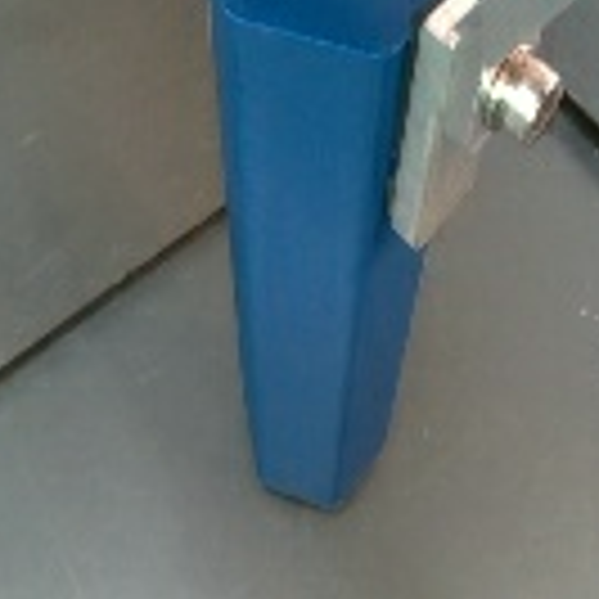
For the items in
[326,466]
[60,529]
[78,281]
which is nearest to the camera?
[326,466]

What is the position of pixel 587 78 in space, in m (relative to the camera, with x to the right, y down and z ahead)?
(0.128, -0.074, 0.312)

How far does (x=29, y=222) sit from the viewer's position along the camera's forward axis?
9.80 inches

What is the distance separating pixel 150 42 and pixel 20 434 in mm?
117

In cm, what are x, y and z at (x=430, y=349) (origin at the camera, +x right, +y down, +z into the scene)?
(5.0, 1.4, 27.1)

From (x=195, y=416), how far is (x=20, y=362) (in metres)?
0.068

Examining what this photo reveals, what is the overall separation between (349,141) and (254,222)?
0.032 metres

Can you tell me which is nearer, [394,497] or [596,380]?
[394,497]

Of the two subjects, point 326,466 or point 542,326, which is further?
point 542,326

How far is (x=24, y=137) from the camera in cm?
24.4

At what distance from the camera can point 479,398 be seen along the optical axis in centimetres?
26.3

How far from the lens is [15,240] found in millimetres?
248

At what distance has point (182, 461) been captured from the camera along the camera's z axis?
249mm

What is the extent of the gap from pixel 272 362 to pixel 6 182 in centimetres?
12.0

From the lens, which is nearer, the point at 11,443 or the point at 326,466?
the point at 326,466

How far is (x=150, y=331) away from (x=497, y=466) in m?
0.132

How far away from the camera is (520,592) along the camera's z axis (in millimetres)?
236

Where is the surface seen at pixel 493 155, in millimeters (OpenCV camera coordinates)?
(85, -48, 311)

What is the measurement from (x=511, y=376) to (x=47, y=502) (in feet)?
0.558

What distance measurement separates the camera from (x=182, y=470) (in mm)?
248

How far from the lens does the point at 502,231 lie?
0.964ft

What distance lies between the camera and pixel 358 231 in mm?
141

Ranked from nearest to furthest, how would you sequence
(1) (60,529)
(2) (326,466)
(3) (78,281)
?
1. (2) (326,466)
2. (1) (60,529)
3. (3) (78,281)
